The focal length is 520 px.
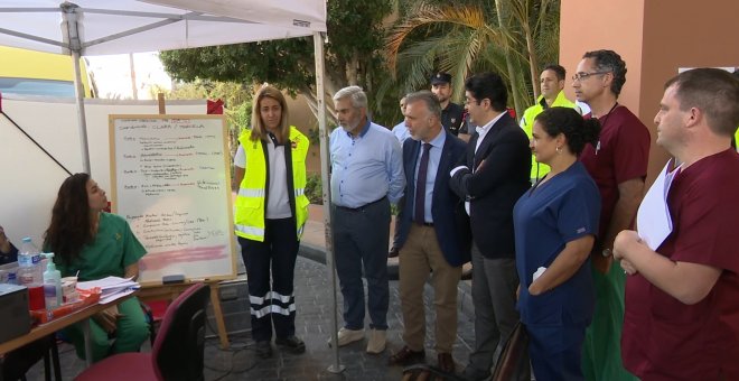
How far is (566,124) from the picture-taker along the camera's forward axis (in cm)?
235

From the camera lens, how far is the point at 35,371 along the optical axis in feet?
12.5

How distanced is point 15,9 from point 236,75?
611cm

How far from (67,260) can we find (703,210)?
3.37 metres

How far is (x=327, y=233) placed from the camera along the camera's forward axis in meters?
3.57

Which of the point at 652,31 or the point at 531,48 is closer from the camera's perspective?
the point at 652,31

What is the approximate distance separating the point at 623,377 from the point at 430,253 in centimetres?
137

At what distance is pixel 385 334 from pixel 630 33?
302 centimetres

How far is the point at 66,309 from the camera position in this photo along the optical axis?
2545 mm

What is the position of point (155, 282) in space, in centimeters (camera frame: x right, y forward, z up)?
(-158, 383, -68)

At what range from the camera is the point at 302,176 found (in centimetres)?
396

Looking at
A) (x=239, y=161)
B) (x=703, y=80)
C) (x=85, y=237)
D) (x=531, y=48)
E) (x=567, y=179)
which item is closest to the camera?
(x=703, y=80)

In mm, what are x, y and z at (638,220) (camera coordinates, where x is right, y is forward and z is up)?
(942, 1813, -104)

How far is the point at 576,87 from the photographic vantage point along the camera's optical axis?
283cm

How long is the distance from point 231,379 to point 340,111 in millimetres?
2088

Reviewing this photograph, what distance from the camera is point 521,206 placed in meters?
2.48

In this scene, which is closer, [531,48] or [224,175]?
[224,175]

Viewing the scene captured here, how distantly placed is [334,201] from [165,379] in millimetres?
2054

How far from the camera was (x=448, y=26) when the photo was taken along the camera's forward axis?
8.70m

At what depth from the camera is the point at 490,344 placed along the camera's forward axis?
10.8 ft

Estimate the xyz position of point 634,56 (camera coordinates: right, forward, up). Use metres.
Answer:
(2.03, 3.98, 1.03)

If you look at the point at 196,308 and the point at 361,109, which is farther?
the point at 361,109

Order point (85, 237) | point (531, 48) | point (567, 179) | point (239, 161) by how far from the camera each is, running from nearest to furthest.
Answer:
point (567, 179), point (85, 237), point (239, 161), point (531, 48)
